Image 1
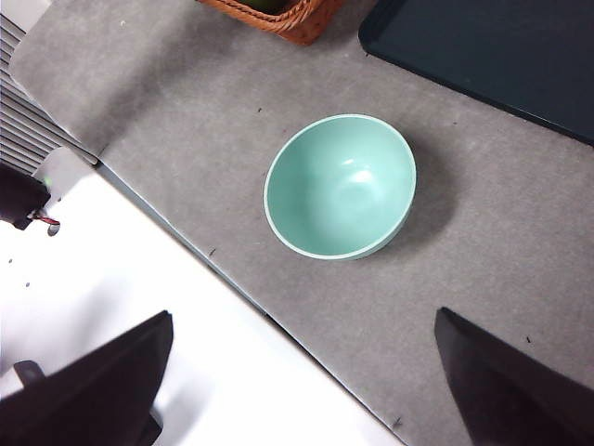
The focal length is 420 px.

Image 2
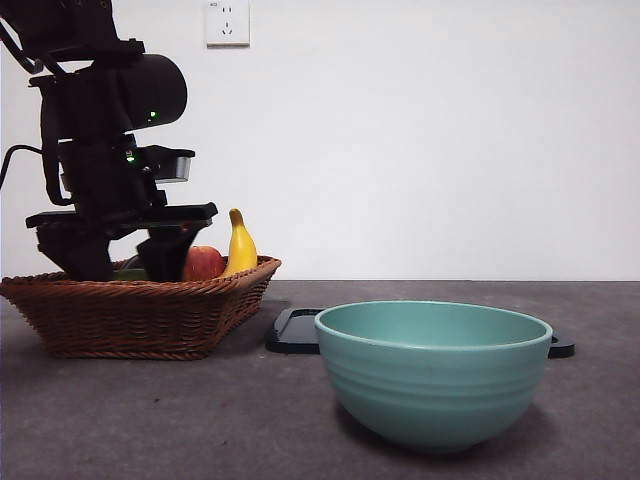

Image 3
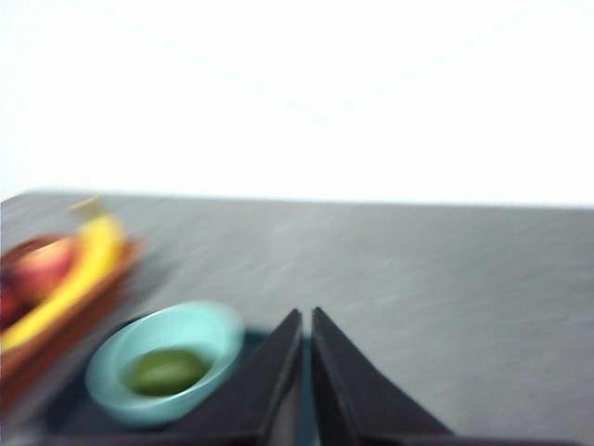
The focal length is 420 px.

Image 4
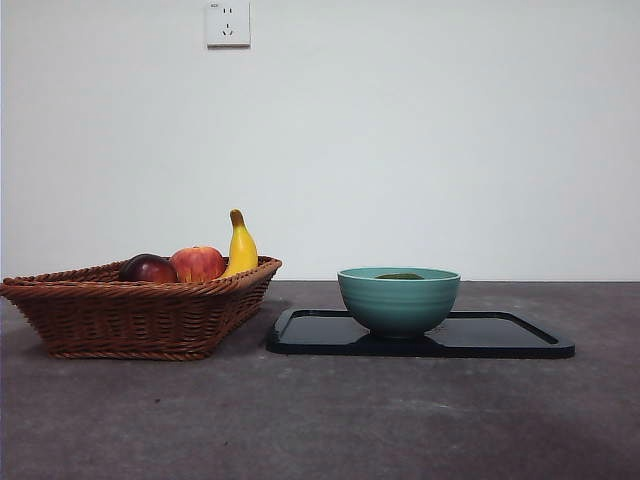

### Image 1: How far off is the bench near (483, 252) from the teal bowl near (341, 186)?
Around 0.128 m.

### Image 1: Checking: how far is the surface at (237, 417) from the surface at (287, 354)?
Roughly 0.065 m.

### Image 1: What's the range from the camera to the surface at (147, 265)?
Close to 0.430 m.

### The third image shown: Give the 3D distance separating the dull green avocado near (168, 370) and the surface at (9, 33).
approx 0.767 m

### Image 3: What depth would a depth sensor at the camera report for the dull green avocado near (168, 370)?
Close to 0.369 m.

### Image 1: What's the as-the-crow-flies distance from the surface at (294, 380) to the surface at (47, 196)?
It's about 0.391 m.

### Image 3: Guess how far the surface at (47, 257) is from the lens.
0.517 m from the camera.

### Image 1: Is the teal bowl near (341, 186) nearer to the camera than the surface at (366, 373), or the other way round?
It looks like the surface at (366, 373) is nearer.

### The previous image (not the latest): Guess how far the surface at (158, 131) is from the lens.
The surface at (158, 131) sits about 0.793 m away.

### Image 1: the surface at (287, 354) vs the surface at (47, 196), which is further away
The farther one is the surface at (47, 196).

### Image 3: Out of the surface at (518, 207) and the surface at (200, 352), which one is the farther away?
The surface at (518, 207) is further away.

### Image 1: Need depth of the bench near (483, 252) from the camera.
About 0.315 m from the camera.

